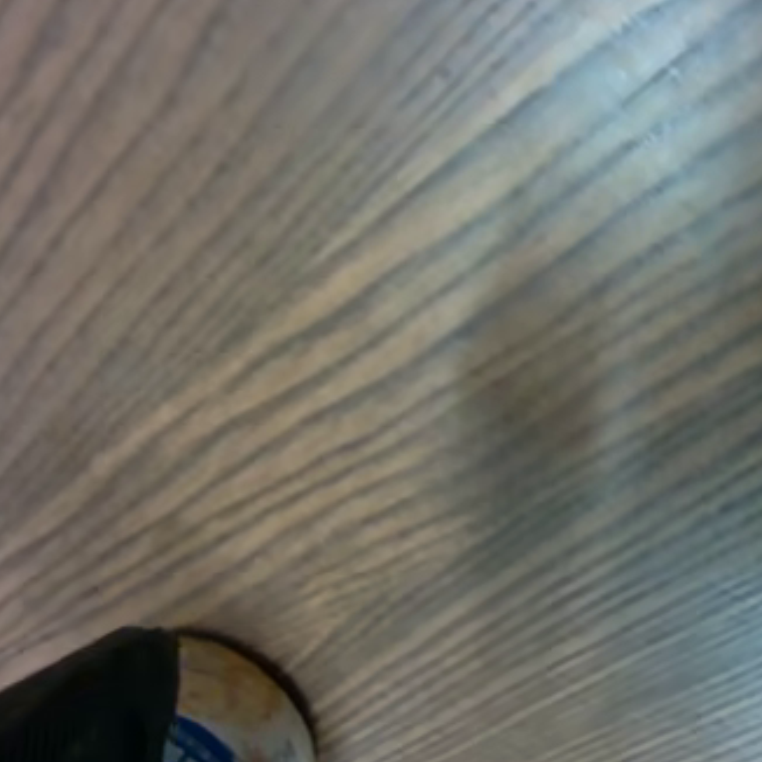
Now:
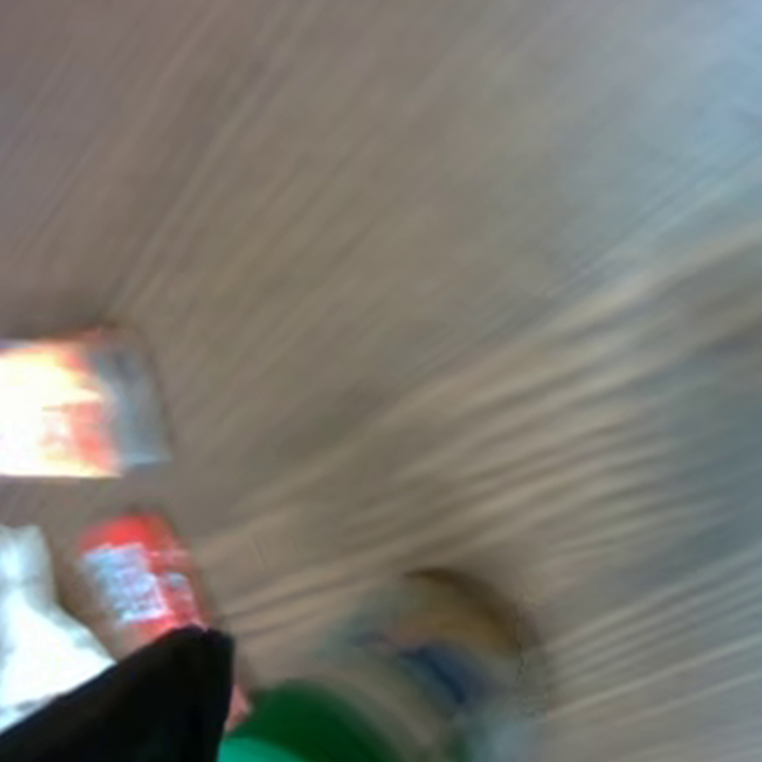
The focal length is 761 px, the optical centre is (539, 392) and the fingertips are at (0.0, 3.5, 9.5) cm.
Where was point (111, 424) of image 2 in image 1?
out of view
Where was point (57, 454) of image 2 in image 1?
out of view
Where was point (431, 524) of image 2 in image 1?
[174, 575]
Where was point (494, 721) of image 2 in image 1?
out of view
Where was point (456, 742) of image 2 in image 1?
out of view
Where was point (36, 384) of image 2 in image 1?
out of view
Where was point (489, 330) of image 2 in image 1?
[207, 345]
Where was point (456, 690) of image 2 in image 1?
out of view
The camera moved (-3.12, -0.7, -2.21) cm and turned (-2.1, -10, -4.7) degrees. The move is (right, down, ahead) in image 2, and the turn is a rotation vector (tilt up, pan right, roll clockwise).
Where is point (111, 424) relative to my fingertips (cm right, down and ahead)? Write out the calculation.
In image 1: out of view, so can't triangulate
Depth ≈ 27.9 cm
Right of the camera ≈ -15.9 cm
Down from the camera ≈ 1.2 cm
From the fingertips = (right, down, depth) - fingertips = (-15.9, 1.2, 27.9) - (0.0, 3.5, 9.5) = (-15.9, -2.3, 18.4) cm
Between the fingers? no
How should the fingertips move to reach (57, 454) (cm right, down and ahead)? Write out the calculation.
In image 1: out of view, so can't triangulate
Depth ≈ 28.2 cm
Right of the camera ≈ -18.1 cm
Down from the camera ≈ 2.3 cm
From the fingertips = (right, down, depth) - fingertips = (-18.1, 2.3, 28.2) - (0.0, 3.5, 9.5) = (-18.1, -1.2, 18.7) cm
Between the fingers? no
